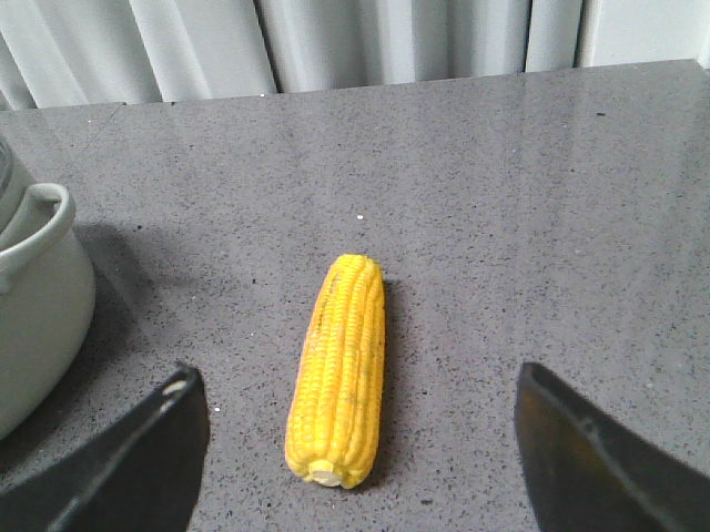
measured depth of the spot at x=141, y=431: 88 millimetres
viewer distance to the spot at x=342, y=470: 277 millimetres
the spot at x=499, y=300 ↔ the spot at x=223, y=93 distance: 465 millimetres
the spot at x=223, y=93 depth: 684 millimetres
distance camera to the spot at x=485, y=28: 621 millimetres
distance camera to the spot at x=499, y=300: 386 millimetres
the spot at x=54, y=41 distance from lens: 659 millimetres
